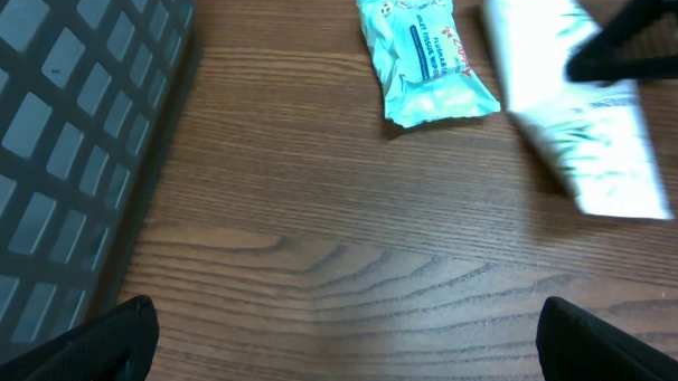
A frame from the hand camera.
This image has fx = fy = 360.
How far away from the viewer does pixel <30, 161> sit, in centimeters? 14.6
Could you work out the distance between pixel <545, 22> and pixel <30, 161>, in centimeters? 30.6
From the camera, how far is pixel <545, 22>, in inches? 9.8
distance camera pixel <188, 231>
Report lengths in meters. 0.255
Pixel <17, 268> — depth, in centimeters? 14.7
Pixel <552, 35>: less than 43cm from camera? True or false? True
